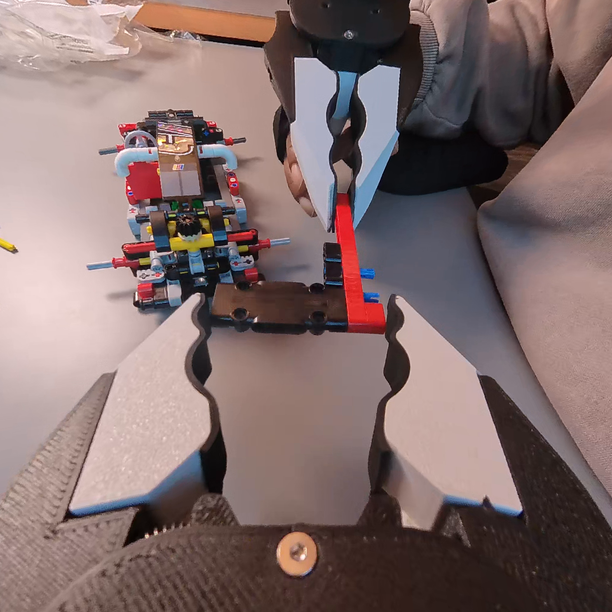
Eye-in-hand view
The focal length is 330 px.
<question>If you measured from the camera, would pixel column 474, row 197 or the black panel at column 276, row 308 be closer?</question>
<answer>the black panel at column 276, row 308</answer>
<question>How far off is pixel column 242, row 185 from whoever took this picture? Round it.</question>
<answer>0.32 m</answer>
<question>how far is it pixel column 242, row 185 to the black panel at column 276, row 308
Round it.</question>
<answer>0.22 m</answer>
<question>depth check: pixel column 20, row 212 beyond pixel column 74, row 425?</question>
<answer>yes</answer>
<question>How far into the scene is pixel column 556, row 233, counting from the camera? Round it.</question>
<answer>0.22 m</answer>
